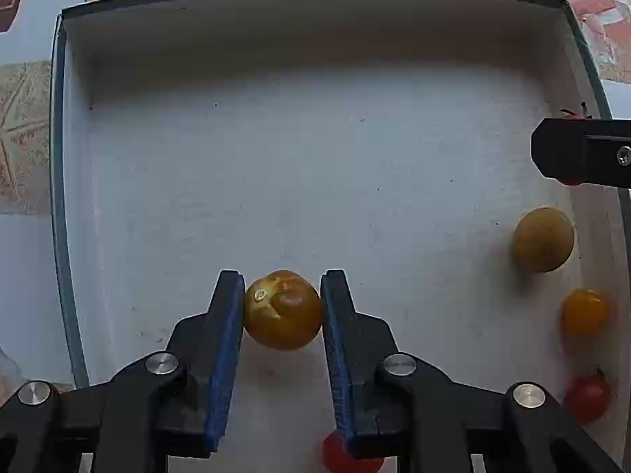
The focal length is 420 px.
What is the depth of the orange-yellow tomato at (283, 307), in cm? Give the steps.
Physical size ≈ 2.4 cm
Edge pixels: (283, 269), (283, 349)
Apparent size = 349 - 269 = 80 px
Distance = focal length · physical size / apparent size = 420 · 2.4 / 80 = 12.6 cm
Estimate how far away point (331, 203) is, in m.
0.15
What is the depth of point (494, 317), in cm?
15.1
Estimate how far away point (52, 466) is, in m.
0.05
